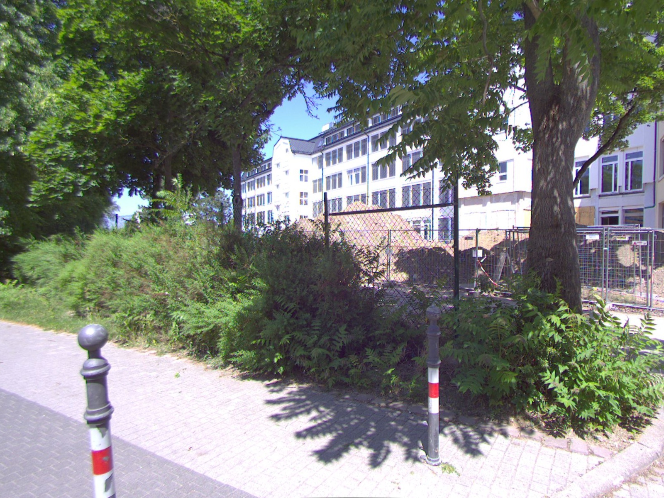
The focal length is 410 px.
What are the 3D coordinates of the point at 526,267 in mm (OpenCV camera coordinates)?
(2013, 181, 4114)

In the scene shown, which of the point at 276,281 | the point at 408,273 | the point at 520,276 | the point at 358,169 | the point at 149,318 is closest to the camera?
the point at 520,276

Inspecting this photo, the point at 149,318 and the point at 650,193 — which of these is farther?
the point at 650,193

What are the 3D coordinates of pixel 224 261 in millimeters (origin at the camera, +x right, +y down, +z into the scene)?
(-1590, 182, 6180)

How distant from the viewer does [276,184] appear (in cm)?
7785

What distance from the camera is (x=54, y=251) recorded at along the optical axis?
9.30 metres

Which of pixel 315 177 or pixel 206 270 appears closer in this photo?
pixel 206 270

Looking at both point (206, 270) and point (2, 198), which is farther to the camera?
point (2, 198)

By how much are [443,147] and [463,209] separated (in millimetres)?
37843

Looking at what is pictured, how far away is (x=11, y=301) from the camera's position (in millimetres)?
8323

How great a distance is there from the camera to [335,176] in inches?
2615

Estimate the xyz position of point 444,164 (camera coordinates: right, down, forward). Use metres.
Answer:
(0.94, -0.68, 3.36)

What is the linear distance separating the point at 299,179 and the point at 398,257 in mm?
57663

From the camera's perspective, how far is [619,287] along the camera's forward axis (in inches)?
487

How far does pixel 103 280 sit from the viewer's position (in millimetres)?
6368

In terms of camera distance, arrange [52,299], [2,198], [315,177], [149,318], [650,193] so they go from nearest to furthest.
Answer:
1. [149,318]
2. [52,299]
3. [2,198]
4. [650,193]
5. [315,177]

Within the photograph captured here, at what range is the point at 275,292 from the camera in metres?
4.88

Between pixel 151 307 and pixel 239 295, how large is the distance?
1.57 meters

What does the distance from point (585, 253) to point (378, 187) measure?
142 feet

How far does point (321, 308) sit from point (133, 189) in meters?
10.3

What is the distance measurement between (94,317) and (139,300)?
4.76ft

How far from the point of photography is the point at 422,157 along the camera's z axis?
11.7 feet

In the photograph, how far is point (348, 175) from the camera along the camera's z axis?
208 ft
